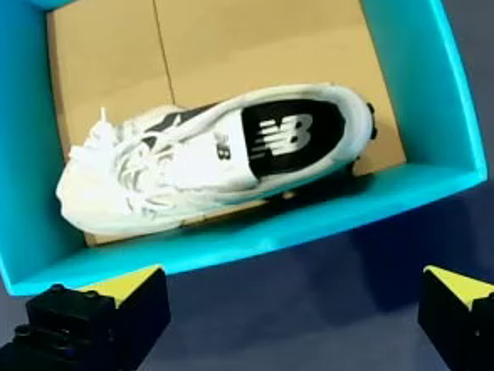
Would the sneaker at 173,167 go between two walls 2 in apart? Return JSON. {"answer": false}
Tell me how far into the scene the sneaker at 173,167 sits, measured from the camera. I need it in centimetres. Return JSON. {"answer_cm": 24.2}
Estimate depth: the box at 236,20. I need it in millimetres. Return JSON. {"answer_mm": 340}
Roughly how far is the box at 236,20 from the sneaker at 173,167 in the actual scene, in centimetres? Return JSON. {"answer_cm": 17.4}
